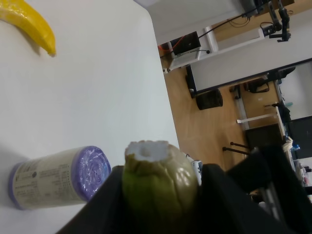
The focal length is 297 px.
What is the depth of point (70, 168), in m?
0.325
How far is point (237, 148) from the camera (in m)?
5.601
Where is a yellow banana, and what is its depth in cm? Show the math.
Position in the image: (29, 22)
Edges: (22, 33), (40, 14)
Size in pixels = √((40 - 22)² + (33 - 14)²) = 26 px
Physical size ≈ 4.0 cm
Distance = focal length · physical size / size in pixels = 297 · 4.0 / 26 = 45.7 cm
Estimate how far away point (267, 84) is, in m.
5.362
